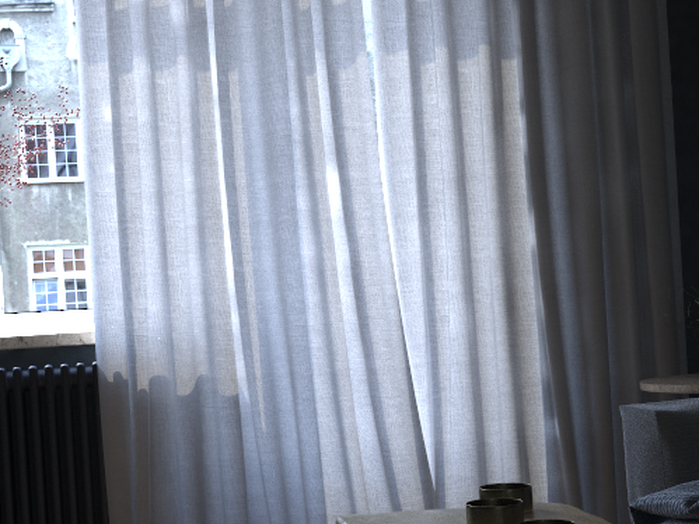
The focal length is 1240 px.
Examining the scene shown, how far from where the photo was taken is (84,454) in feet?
11.7

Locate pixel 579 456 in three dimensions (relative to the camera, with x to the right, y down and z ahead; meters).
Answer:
(0.70, 0.59, 3.82)

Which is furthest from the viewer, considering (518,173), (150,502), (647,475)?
(518,173)

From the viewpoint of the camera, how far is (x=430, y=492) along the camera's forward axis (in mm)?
3722

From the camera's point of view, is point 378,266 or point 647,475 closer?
point 647,475

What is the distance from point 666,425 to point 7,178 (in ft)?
7.42

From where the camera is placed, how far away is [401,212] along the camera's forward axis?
3.78 meters

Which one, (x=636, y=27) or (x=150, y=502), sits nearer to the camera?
(x=150, y=502)

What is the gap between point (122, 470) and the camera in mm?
3580

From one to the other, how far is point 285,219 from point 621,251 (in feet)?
3.44

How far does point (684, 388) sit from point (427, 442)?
36.1 inches

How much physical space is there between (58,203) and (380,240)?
106 cm

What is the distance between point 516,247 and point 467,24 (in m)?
0.69

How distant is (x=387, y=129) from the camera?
3.79 metres

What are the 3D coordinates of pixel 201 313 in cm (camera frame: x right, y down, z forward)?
(-44, 15, 365)

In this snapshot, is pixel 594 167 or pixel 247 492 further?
pixel 594 167

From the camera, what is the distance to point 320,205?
3.66m

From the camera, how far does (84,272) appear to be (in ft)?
13.0

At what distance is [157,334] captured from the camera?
363 centimetres

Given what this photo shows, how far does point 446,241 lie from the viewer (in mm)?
3773

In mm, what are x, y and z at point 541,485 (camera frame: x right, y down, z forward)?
(579, 676, 3778)

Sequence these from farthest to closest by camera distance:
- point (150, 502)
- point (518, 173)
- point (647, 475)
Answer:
point (518, 173)
point (150, 502)
point (647, 475)

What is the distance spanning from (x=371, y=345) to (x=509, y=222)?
1.89 feet
